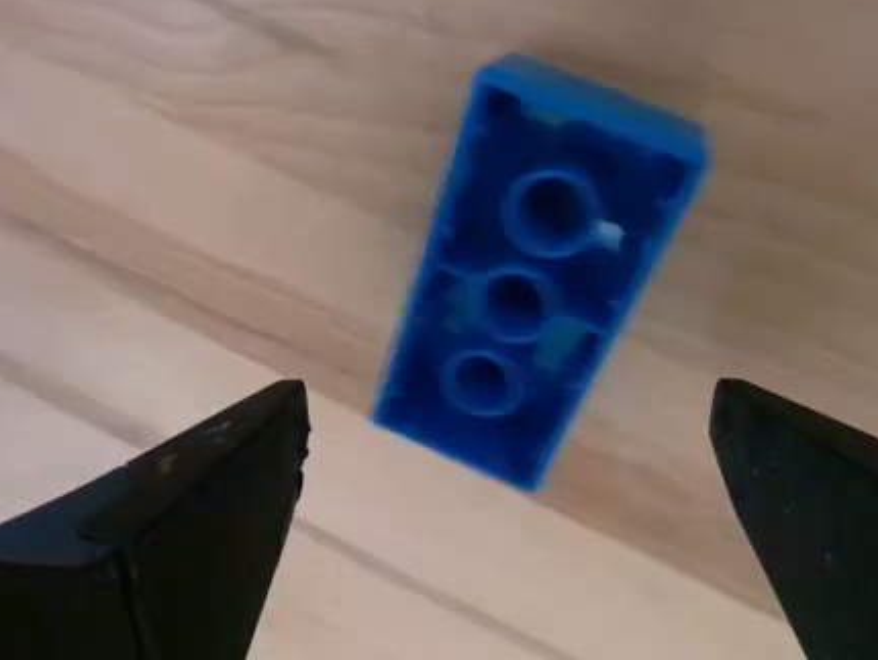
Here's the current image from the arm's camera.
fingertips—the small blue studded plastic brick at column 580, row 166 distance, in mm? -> 41 mm
